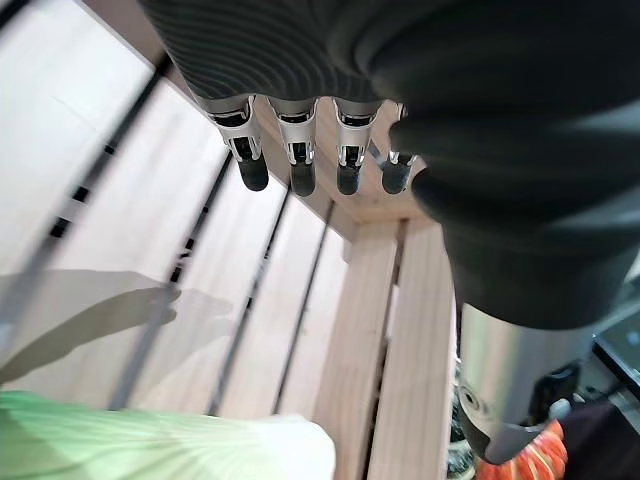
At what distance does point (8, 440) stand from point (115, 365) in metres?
0.106

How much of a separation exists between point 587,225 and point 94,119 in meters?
0.255

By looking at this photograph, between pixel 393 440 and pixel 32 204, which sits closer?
pixel 32 204

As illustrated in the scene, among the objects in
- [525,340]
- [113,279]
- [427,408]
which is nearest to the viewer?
[525,340]

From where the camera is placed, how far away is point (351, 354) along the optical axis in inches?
14.68

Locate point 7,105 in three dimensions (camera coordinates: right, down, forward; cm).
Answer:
(-17.2, -8.2, 16.5)

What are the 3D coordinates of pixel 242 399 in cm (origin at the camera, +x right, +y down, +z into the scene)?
(-7.9, 13.2, 29.2)

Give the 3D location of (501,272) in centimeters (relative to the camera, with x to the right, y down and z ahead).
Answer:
(3.7, 0.3, 6.6)

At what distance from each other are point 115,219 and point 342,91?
0.193 m

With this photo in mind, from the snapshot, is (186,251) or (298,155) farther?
(186,251)

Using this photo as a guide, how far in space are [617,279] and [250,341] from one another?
11.10 inches

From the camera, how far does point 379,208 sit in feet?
1.359

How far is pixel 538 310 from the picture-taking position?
68 mm

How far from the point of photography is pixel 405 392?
12.76 inches

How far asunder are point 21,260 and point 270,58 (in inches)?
7.47

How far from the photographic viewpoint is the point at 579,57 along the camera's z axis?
41mm

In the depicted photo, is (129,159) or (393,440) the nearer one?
(129,159)

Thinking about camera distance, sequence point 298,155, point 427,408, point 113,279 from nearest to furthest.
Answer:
point 298,155 < point 113,279 < point 427,408

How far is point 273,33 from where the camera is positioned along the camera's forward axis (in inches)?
2.60

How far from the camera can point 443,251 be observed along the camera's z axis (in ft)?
1.217

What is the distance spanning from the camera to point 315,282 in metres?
0.379

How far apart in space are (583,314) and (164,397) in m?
0.261

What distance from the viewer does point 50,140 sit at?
181 millimetres
